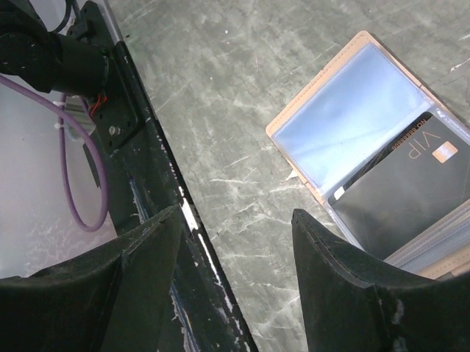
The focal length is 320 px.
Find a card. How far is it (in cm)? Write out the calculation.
Position in the image: (430, 174)
Opposite edges: (349, 229), (468, 144)
Apparent span = sqrt((468 - 349)^2 + (229 - 144)^2) = 146 px
True span ≈ 8.4 cm
Distance from the camera = focal length * true span / apparent span = 320 * 8.4 / 146 = 18.4 cm
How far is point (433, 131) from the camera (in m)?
0.188
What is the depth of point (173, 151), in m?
0.336
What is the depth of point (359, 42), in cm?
22.4
